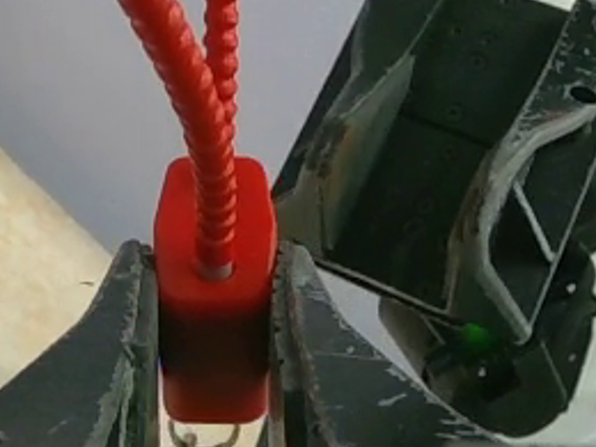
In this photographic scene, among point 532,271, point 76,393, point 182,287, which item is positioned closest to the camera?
point 76,393

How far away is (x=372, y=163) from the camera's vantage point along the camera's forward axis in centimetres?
26.4

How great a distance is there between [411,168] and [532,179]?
3.5cm

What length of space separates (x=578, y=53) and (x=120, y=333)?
188 millimetres

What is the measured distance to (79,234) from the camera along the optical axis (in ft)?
2.48

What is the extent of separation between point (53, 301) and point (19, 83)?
261 mm

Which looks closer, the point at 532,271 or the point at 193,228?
the point at 193,228

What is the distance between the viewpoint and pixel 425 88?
0.27m

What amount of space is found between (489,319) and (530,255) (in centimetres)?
2.1

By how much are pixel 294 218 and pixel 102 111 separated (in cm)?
59.8

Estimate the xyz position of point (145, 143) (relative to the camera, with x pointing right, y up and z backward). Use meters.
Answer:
(-0.139, 0.073, -0.805)

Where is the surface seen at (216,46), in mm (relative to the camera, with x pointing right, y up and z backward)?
(-12, 26, -131)

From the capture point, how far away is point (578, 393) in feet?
1.31

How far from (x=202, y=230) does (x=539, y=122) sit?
12.6 cm

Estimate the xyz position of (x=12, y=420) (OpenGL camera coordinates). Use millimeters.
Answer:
(-25, -17, -77)

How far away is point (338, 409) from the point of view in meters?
0.08

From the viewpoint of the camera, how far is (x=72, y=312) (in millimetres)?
649

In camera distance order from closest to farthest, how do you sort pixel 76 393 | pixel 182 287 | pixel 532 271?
pixel 76 393, pixel 182 287, pixel 532 271

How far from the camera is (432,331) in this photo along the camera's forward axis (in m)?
0.38

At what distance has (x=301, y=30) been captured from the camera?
2.537ft

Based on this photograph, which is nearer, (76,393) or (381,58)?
(76,393)

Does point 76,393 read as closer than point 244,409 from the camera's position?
Yes

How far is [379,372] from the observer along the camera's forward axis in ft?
0.31
